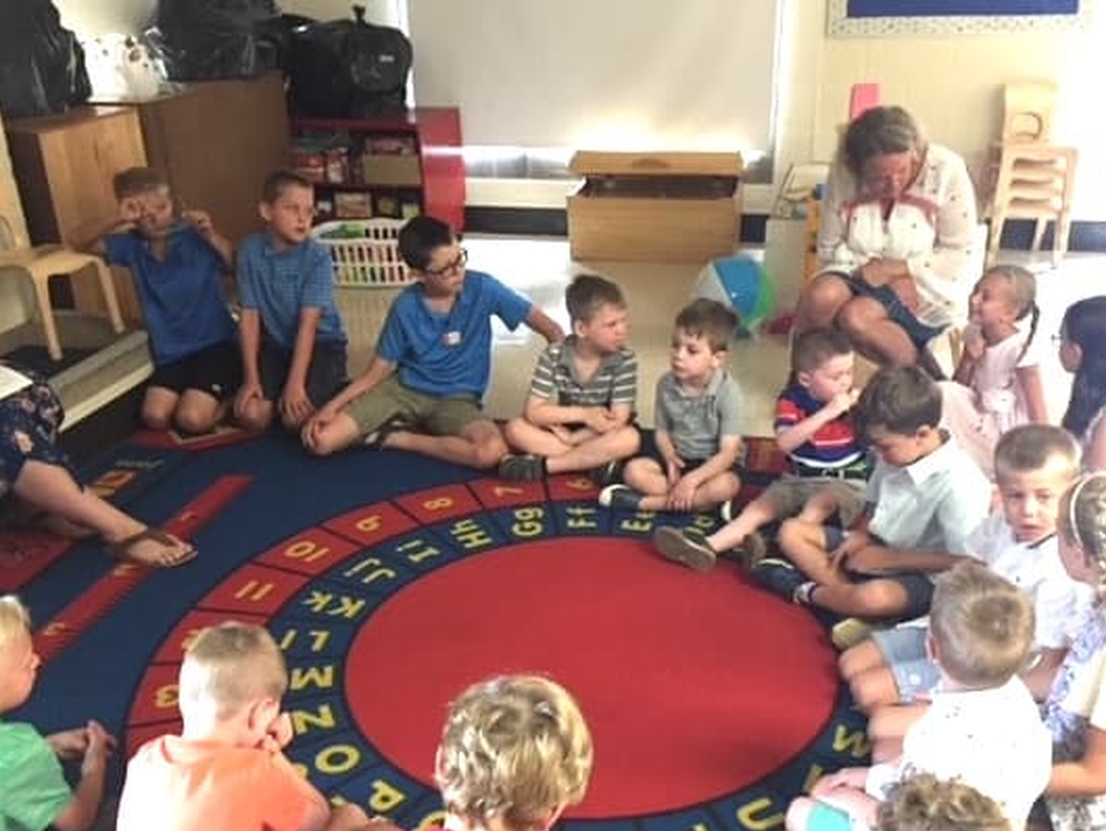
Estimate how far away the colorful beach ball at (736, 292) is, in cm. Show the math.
Opposite edges: (703, 267), (770, 314)
Physical size: about 30.6 cm
Apparent size = sqrt((770 - 703)^2 + (314 - 267)^2) = 82 px
Focal length: about 1140 px
Distance from the camera = focal length * physical size / apparent size = 1140 * 30.6 / 82 = 425.4 cm
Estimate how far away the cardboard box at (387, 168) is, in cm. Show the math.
Opposite edges: (360, 170), (421, 170)
Physical size: about 28.1 cm
Apparent size = 421 - 360 = 61 px
Distance from the camera = focal length * physical size / apparent size = 1140 * 28.1 / 61 = 525.1 cm
